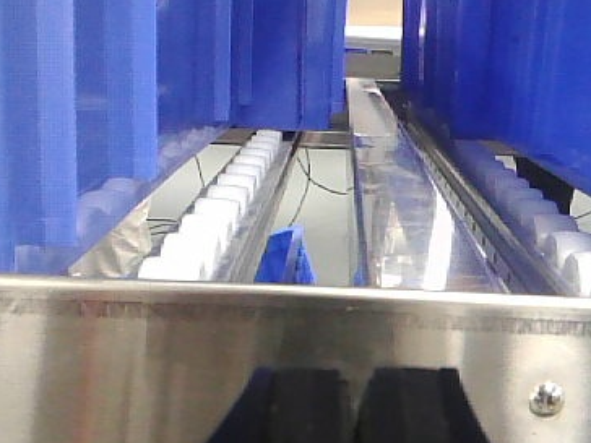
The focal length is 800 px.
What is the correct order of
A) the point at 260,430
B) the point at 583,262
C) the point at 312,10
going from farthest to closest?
the point at 312,10 > the point at 583,262 > the point at 260,430

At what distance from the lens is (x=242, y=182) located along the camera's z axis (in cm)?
53.1

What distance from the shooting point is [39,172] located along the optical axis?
0.25 metres

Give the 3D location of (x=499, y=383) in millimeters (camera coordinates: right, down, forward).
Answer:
(53, 42, 209)

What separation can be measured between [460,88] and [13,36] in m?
0.49

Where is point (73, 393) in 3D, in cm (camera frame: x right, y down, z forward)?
(-5.8, 4.5, 21.7)

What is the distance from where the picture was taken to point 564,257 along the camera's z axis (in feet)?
1.11

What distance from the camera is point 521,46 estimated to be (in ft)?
1.87

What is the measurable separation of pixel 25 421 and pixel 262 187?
346 millimetres

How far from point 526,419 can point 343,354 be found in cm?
5.2

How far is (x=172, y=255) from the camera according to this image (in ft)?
1.17

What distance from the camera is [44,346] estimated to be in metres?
0.21

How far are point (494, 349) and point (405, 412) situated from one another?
11.9cm

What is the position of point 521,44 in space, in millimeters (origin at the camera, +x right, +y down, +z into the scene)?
(163, -128, 570)

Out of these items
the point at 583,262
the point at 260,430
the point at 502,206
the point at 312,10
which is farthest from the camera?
the point at 312,10

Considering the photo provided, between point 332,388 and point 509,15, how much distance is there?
0.56 meters

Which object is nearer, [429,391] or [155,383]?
[429,391]

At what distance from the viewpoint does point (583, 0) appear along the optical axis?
0.45 metres

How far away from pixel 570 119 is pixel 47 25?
32.2 cm

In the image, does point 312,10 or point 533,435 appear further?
point 312,10

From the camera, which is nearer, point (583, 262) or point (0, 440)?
point (0, 440)

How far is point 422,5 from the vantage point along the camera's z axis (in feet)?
2.66

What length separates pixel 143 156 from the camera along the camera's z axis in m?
0.35
